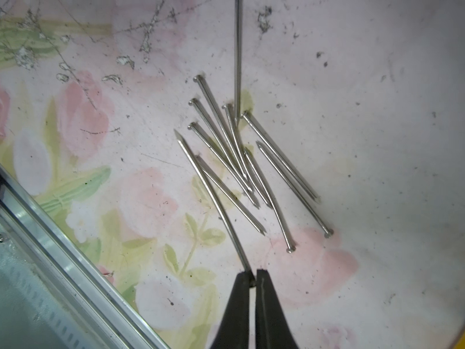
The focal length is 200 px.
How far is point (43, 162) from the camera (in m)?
0.20
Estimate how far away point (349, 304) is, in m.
0.14
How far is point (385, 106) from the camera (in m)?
0.11
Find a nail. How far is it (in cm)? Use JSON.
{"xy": [327, 230], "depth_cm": 13.0}
